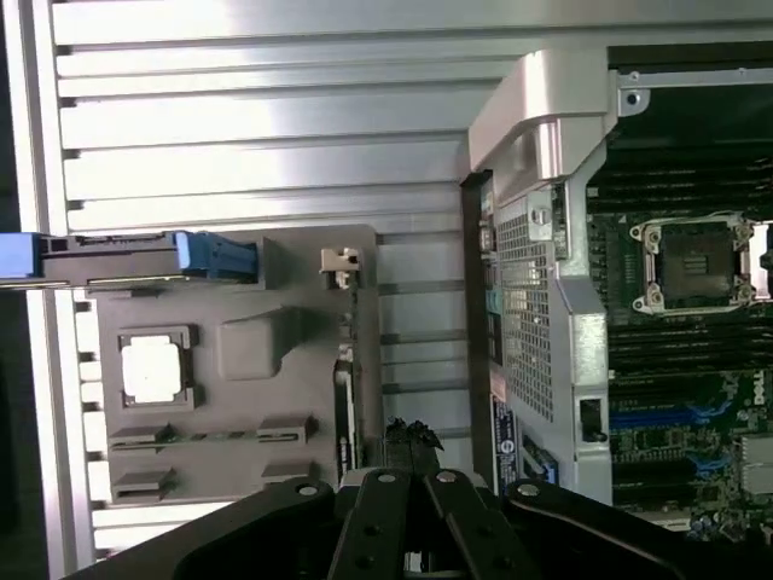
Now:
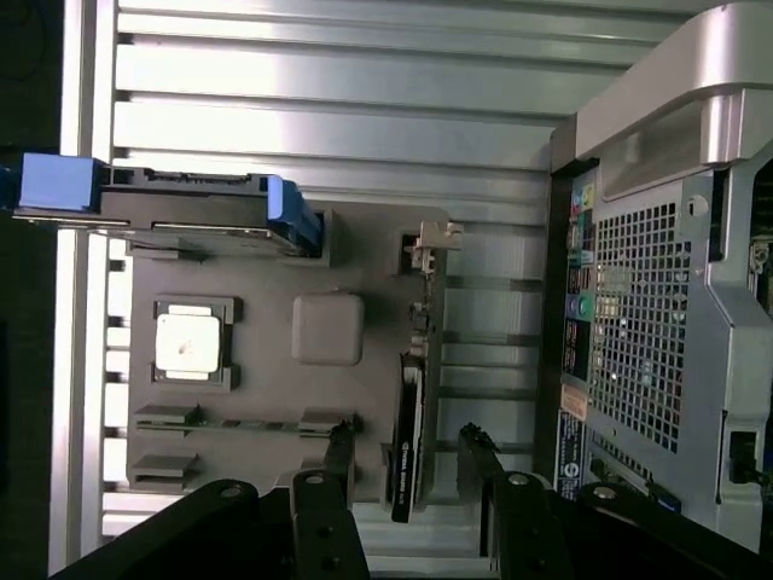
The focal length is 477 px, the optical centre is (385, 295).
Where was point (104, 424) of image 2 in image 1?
[86, 450]
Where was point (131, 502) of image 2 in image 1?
[118, 516]
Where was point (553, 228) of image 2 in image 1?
[467, 233]
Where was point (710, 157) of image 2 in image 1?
[544, 174]
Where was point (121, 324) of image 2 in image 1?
[92, 358]
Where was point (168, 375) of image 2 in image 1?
[137, 400]
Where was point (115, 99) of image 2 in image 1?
[64, 158]
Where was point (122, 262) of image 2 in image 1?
[87, 303]
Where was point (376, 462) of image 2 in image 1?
[330, 457]
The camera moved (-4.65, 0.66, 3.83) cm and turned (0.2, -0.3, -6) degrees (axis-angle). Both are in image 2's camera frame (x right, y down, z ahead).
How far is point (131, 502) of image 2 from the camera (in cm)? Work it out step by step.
In image 1: (118, 516)
Lens distortion: small
Corrected for the turn = (118, 516) rotated by (-0.2, 0.3, 6) degrees = (99, 488)
Parallax in x = 99 - 131 = -32 px
Pixels from centre = 99 - 385 = -286 px
Depth = (focal length * move right - pixels from centre * move ahead) / parallax = (477 * (-4.65) - (-286) * 3.83) / (-32) = (-2218.05 - (-1095.38)) / (-32) = -1122.67 / (-32) = 35.1 cm
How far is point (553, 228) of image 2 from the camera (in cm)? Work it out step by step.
In image 1: (467, 233)
Lens distortion: small
Corrected for the turn = (467, 233) rotated by (-0.2, 0.3, 6) degrees = (475, 244)
Parallax in x = 475 - 553 = -78 px
Pixels from centre = 475 - 385 = 90 px
Depth = (focal length * move right - pixels from centre * move ahead) / parallax = (477 * (-4.65) - 90 * 3.83) / (-78) = (-2218.05 - 344.7) / (-78) = -2562.75 / (-78) = 32.9 cm
